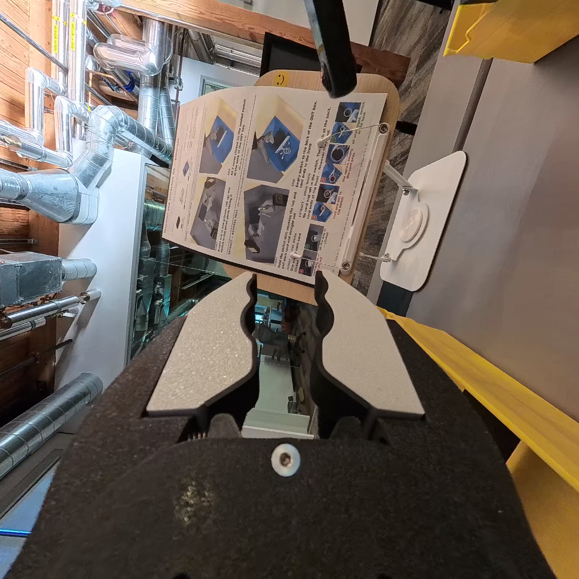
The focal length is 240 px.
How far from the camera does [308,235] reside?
392mm

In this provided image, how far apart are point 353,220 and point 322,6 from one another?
220 mm

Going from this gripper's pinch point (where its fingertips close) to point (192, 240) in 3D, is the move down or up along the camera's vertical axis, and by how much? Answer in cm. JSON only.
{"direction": "up", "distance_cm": 8.9}

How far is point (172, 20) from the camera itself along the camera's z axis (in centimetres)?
224.9

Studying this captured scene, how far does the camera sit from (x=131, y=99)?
3134mm

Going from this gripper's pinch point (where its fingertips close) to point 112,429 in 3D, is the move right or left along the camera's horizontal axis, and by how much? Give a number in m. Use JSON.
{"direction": "left", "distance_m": 0.041}

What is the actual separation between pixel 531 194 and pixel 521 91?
0.14 meters

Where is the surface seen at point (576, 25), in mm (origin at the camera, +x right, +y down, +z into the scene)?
(267, -246, 226)

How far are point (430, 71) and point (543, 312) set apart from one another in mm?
2637

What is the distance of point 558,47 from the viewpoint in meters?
0.26

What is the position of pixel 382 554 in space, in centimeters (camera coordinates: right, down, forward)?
(1.5, 4.2, 3.8)

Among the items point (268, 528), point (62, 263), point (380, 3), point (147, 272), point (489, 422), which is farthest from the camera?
point (380, 3)

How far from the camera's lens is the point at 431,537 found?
1.59 inches

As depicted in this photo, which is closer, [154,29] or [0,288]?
[0,288]

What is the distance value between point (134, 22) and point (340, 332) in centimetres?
422.9

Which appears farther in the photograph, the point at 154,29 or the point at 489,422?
the point at 154,29

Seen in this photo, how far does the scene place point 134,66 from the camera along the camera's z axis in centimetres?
246.7

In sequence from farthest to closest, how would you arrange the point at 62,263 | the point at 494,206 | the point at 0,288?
the point at 62,263 > the point at 0,288 > the point at 494,206

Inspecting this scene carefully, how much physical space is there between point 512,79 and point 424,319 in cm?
32.9

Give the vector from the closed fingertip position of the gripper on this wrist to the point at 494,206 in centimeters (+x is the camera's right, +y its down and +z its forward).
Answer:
(25.2, -9.3, 15.3)

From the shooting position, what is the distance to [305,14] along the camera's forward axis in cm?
378.6

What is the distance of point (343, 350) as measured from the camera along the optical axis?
0.08 meters

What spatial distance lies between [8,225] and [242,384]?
3558 millimetres

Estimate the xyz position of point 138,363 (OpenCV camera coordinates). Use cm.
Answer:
(-4.6, 2.2, 7.3)

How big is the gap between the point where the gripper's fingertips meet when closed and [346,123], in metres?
0.33

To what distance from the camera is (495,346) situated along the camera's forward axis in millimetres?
260

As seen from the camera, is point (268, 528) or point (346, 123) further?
point (346, 123)
